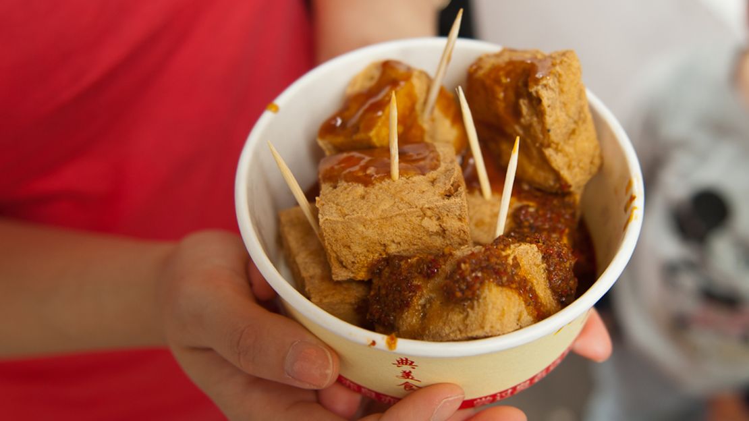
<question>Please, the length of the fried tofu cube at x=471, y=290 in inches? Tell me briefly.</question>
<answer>2.4 inches.</answer>
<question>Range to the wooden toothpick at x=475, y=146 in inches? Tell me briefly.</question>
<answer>That's 9.9 inches.</answer>
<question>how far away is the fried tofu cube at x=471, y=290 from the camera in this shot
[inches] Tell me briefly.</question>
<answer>About 8.6 inches.</answer>
